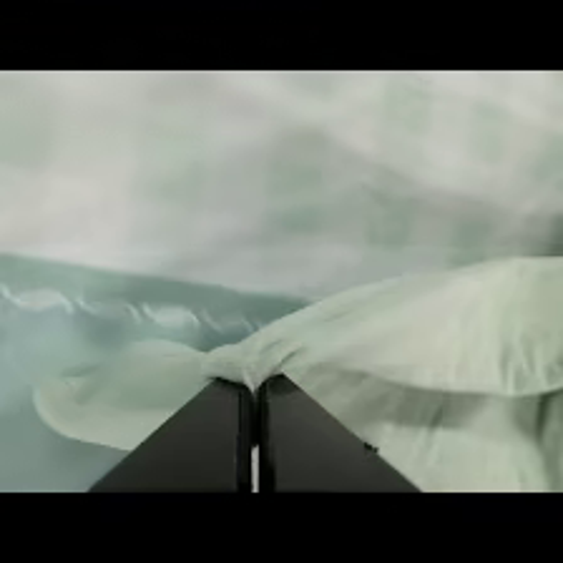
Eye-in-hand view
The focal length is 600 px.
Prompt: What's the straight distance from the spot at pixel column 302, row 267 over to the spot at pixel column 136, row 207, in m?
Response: approximately 0.108 meters

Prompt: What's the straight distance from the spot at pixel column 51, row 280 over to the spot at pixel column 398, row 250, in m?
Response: approximately 0.224 meters

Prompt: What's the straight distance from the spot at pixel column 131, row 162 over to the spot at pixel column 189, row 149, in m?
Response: approximately 0.033 meters

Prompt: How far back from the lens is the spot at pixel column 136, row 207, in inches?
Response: approximately 12.1 inches

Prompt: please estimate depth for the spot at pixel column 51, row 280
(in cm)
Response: approximately 28.8 centimeters

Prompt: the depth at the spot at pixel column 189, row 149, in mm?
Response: approximately 320 millimeters

